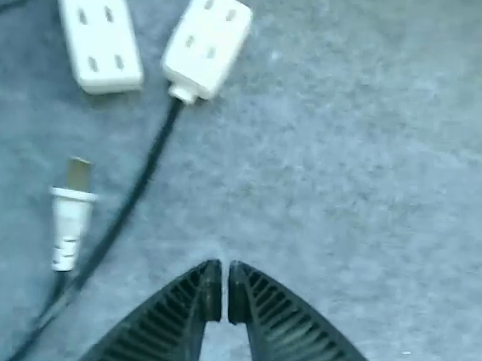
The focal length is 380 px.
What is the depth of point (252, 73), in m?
0.196
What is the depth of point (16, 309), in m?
0.180
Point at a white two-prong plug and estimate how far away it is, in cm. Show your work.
Pixel: (74, 200)
Edge pixels: (74, 158), (74, 266)
Size in pixels = 266 - 158 = 108 px
Real size ~ 5.2 cm
Distance from the camera = focal length * real size / size in pixels = 380 * 5.2 / 108 = 18.3 cm
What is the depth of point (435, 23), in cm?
21.3
